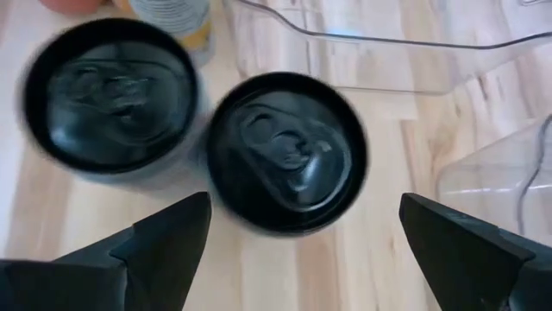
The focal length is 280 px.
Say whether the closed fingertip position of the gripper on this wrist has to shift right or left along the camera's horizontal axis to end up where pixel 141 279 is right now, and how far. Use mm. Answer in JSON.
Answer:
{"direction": "left", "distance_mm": 42}

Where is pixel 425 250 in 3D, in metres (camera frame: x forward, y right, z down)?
(0.090, 0.047, 0.030)

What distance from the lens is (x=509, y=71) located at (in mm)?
297

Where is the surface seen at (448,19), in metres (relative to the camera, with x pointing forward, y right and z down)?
(0.306, 0.186, -0.153)

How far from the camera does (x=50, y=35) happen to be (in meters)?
0.25

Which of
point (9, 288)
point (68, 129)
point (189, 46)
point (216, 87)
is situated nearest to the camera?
point (9, 288)

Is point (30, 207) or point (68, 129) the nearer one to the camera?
point (68, 129)

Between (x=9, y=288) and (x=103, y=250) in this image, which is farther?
(x=103, y=250)

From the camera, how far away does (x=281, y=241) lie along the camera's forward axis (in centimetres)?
23.8

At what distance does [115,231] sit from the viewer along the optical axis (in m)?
0.23

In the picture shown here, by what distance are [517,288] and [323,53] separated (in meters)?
0.26

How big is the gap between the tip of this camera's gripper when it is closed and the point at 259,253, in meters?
0.14

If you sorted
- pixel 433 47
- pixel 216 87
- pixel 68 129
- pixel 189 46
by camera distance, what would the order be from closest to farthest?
pixel 68 129 < pixel 189 46 < pixel 216 87 < pixel 433 47

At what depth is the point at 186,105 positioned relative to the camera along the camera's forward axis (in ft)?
0.33

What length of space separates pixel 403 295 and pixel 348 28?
25.9 centimetres

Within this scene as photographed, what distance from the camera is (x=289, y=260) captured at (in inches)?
9.27

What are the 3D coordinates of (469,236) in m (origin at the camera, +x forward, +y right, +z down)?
(0.072, 0.049, 0.020)

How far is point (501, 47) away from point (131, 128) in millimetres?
377

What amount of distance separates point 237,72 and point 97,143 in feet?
0.60

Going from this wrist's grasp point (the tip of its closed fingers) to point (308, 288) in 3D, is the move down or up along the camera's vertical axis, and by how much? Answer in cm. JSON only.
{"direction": "down", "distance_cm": 9.0}

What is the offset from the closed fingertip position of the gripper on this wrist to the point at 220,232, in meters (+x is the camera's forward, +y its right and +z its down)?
(0.125, -0.060, 0.044)

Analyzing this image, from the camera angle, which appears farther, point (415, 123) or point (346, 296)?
point (415, 123)

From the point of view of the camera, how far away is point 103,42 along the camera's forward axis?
0.334ft

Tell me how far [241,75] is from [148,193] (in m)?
0.13

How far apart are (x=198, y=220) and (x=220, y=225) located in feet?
0.49

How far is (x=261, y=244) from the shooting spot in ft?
0.77

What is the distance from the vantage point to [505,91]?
290 mm
